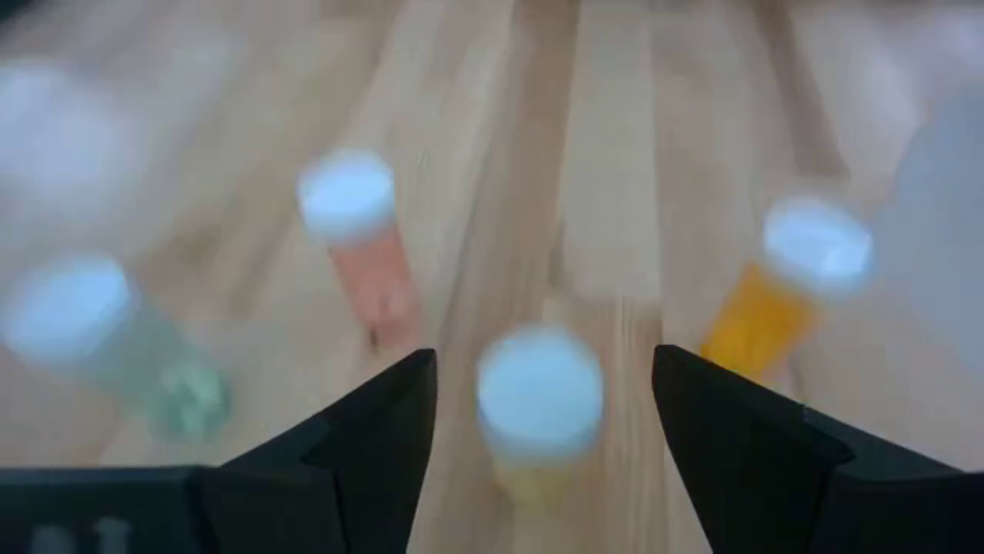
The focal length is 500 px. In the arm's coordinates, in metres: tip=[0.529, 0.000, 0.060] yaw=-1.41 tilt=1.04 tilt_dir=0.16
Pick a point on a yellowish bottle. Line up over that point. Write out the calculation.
Yellowish bottle: at (537, 403)
Going straight down, the gripper lands at: (542, 369)
Error right in the picture ≈ -0.003 m
Error up in the picture ≈ -0.010 m
Picture right, in the arm's axes = (cos(yaw), sin(yaw)) = (cos(-1.41), sin(-1.41)) = (0.160, -0.987)
Picture up, in the arm's axes = (-sin(yaw), cos(yaw)) = (0.987, 0.160)
Move = error right × picture right + error up × picture up = -0.003 × (0.160, -0.987) + (-0.010) × (0.987, 0.160) = (-0.010, 0.001) m
Target = tip + move = (0.529, 0.000) + (-0.010, 0.001) = (0.519, 0.001) m
Distance to move = √((-0.010)² + 0.001²) = 0.010 m
Lined up before the move (within 0.02 m)? 0.010 < 0.02, so yes
